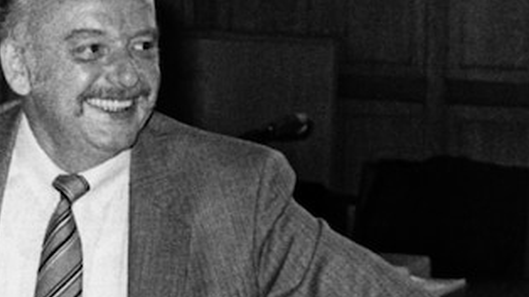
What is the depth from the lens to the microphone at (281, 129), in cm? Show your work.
Edges: (240, 138), (313, 121)
Actual size across the line of sight: about 13.8 cm
Size in the image = sqrt((313 - 240)^2 + (138 - 121)^2) = 75 px
Focal length: about 2000 px
Distance = focal length * actual size / size in the image = 2000 * 13.8 / 75 = 368.0 cm
